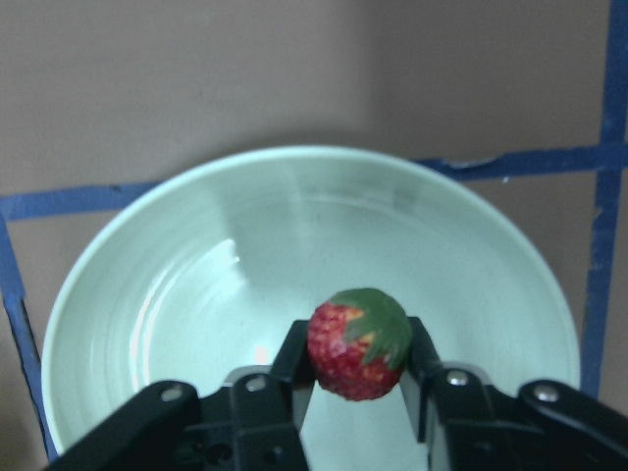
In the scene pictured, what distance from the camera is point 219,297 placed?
18.0 centimetres

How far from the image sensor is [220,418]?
10.4 centimetres

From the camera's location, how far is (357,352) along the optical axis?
0.126m

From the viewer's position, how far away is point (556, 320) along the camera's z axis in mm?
165

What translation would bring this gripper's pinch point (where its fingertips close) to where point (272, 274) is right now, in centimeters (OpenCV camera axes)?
(-3.1, -2.3, 1.8)

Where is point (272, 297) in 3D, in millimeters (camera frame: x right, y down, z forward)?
(-20, 25, 180)

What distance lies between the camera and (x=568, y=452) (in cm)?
9.4

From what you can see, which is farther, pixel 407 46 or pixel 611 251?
pixel 611 251

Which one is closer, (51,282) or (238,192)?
(238,192)

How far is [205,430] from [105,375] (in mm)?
103

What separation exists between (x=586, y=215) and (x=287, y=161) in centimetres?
11.9

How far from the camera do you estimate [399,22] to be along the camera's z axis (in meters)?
0.159

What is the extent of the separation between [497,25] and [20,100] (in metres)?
0.171

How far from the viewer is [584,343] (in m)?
0.194

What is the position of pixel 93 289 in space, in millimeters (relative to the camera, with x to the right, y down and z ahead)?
(-81, 20, 164)

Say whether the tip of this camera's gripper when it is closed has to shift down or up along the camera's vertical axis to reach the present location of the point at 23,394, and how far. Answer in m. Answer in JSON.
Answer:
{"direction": "down", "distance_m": 0.031}

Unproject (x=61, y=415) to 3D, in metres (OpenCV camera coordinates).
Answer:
(-0.097, 0.068, 0.171)

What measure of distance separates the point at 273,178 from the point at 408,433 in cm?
12.5

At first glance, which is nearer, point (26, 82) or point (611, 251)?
point (26, 82)

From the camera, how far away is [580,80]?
16.5 cm

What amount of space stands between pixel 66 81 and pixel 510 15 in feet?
0.517

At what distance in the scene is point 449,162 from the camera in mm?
172

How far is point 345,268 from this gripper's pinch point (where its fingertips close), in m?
0.031

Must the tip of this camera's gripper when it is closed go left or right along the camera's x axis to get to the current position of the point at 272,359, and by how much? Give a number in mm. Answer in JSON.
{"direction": "left", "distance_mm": 32}

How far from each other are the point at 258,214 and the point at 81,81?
0.255ft
